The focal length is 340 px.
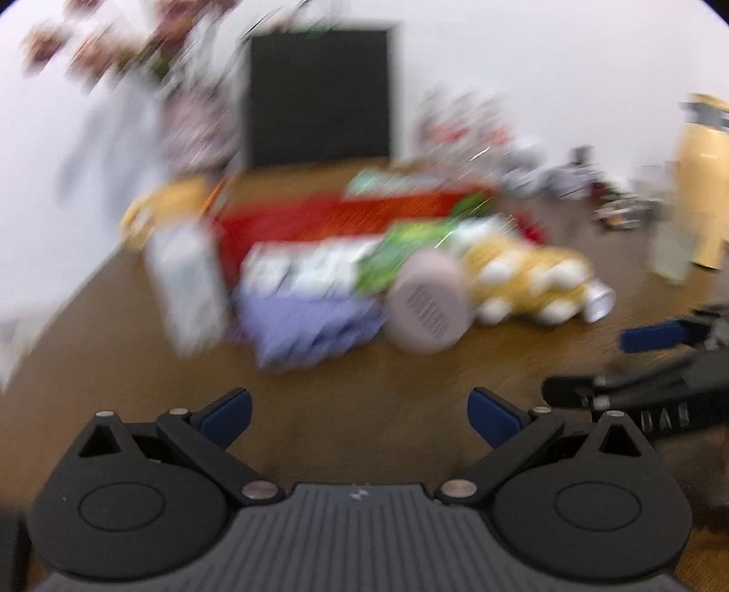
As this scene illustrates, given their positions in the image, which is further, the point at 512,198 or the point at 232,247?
the point at 512,198

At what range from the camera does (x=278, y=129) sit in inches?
19.29

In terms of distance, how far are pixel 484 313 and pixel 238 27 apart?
657mm

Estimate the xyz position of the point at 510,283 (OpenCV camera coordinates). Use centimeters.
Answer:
(10.7, -1.7, 23.0)

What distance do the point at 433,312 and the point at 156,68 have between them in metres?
0.56

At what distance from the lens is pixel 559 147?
70.9 cm

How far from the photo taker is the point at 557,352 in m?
0.22

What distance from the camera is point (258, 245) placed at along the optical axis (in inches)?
12.58

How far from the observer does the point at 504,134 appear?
0.62 meters

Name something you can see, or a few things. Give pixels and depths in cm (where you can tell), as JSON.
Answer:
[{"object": "red cardboard box", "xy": [328, 219], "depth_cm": 32.6}, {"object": "yellow plush toy", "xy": [529, 278], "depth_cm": 22.7}, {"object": "purple cloth pouch", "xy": [310, 328], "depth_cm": 21.5}, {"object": "white folded holder", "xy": [301, 269], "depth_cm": 26.8}, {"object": "clear plastic box", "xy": [187, 283]}, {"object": "pink cylinder", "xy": [428, 314], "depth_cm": 21.6}]

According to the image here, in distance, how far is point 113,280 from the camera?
33.9 cm

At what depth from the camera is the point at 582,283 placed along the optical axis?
0.21m

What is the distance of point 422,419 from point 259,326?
12.3 cm

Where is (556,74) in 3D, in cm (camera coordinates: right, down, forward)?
(48.3, -58.1, 59.3)

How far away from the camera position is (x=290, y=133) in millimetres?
498

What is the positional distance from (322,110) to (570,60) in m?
0.68

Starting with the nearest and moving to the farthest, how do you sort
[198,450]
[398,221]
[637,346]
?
[198,450], [637,346], [398,221]

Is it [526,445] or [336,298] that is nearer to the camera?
[526,445]
